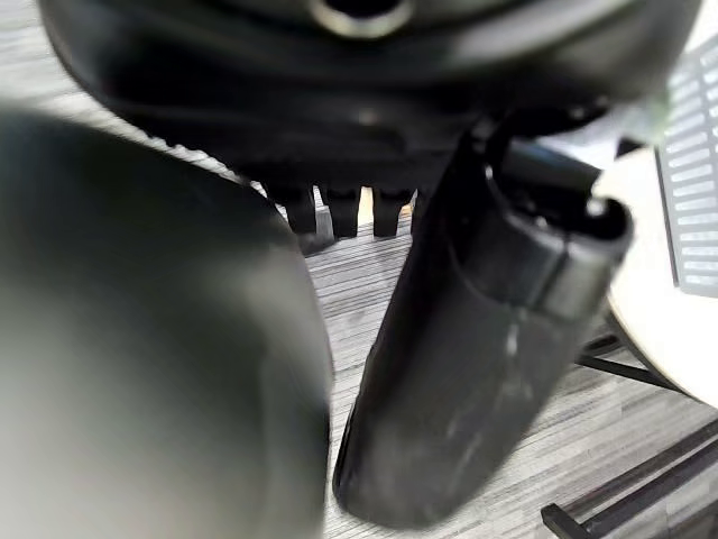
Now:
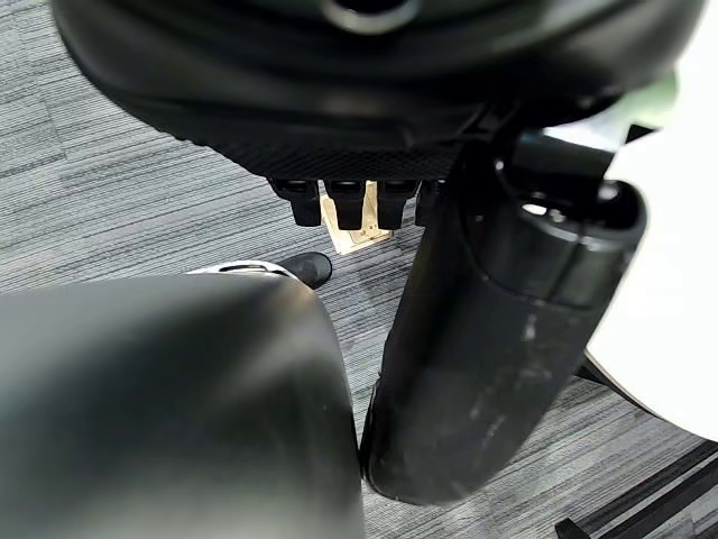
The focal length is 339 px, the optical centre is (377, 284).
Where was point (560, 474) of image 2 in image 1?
[549, 459]
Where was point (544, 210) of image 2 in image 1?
moved
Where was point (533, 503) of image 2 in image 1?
[522, 486]
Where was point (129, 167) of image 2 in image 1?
hidden
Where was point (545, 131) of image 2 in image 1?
moved
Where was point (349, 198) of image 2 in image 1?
on the gripper
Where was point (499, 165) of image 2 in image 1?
on the gripper
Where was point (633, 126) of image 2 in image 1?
on the gripper
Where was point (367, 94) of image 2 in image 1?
on the gripper
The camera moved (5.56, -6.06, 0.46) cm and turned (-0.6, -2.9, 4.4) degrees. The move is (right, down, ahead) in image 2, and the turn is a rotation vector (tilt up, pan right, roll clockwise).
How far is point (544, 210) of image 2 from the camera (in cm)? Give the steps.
Same point in image 1: it moved, so can't triangulate
Estimated depth ≈ 4.6 cm
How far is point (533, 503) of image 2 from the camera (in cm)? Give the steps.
Same point in image 1: (522, 486)
Lens distortion: small
Without the rotation = (522, 486) rotated by (0.6, 2.9, -4.4) degrees = (557, 474)
Disparity in y = 474 - 503 = -29 px
Pixels from centre = 474 - 284 = 190 px
Depth = (focal length · move down - pixels from centre · move ahead) / disparity = (339 · (-6.06) - 190 · 0.46) / (-29) = (-2054.34 - 87.4) / (-29) = -2141.74 / (-29) = 73.9 cm
